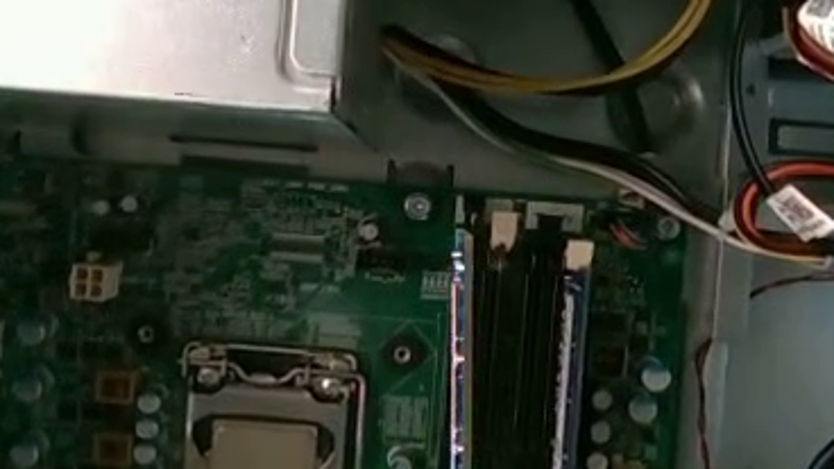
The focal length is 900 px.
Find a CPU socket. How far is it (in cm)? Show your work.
Location: (270, 456)
Edge pixels: (185, 459), (352, 462)
Apparent span = √((352 − 185)² + (462 − 459)²) = 167 px
Actual span ≈ 4.8 cm
Distance from the camera = focal length × actual span ÷ apparent span = 900 × 4.8 ÷ 167 = 25.9 cm
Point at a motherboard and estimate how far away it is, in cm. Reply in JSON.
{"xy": [150, 388], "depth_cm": 26.0}
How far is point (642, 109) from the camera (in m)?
0.270
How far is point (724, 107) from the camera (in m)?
0.268
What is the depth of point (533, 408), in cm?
25.0
